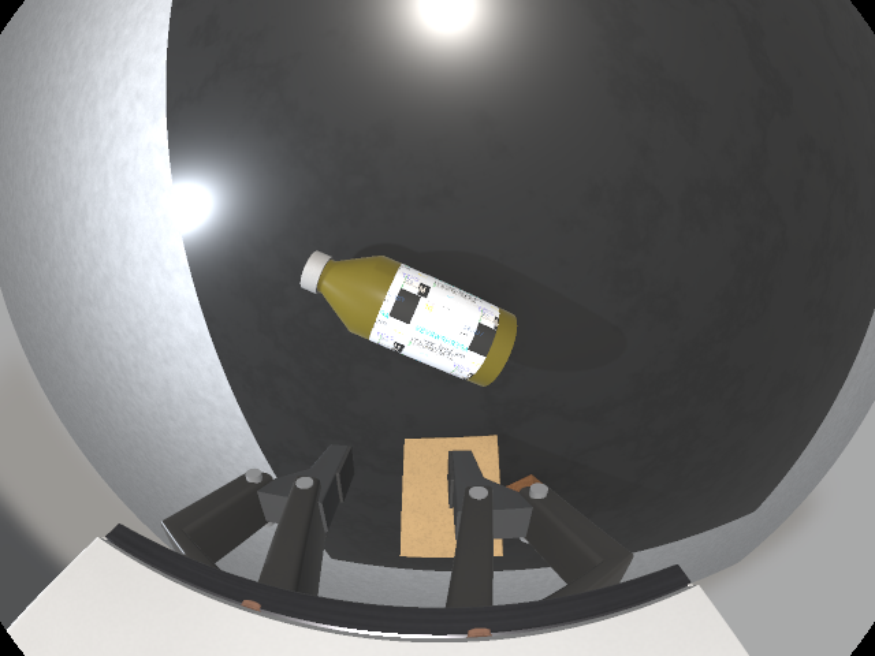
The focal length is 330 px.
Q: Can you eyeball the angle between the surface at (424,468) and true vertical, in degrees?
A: Approx. 27 deg.
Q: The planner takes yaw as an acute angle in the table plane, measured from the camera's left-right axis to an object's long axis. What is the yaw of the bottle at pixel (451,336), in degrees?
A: Approx. 24 deg.
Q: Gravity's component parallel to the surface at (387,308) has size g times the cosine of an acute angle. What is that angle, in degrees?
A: Approx. 70 deg.
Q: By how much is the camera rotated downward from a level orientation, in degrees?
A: Approx. 62 deg.
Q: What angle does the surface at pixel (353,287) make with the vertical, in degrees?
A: Approx. 51 deg.
